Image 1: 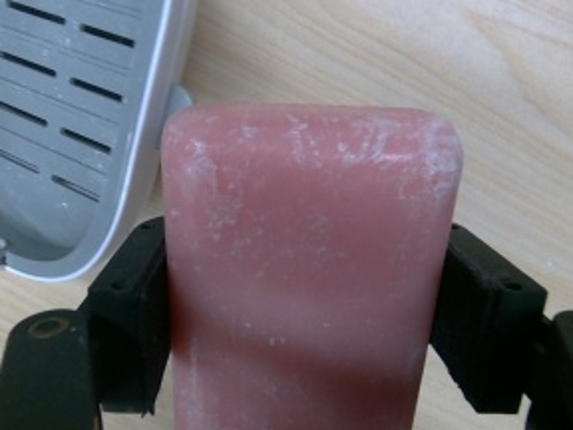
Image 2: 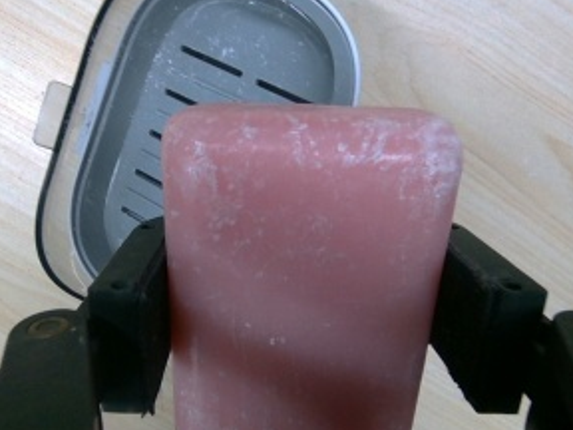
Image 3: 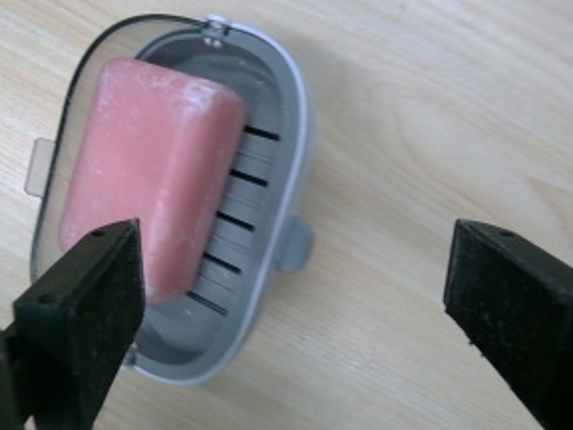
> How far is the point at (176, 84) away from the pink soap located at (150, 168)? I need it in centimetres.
3.2
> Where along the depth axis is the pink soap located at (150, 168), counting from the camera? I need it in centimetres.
16.1
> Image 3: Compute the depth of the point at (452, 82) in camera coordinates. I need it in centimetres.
19.5
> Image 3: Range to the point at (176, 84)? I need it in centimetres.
15.5
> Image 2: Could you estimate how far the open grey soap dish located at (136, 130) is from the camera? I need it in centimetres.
16.4
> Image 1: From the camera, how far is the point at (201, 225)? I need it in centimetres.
7.4
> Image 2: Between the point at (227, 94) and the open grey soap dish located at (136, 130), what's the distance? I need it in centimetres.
3.8
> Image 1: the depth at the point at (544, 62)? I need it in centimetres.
16.2
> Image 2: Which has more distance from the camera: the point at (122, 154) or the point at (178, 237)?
point at (122, 154)
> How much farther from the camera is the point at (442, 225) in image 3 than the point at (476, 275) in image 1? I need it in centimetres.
12.6
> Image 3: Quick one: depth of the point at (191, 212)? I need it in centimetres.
16.4
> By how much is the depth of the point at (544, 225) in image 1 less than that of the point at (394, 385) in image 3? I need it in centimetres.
3.6
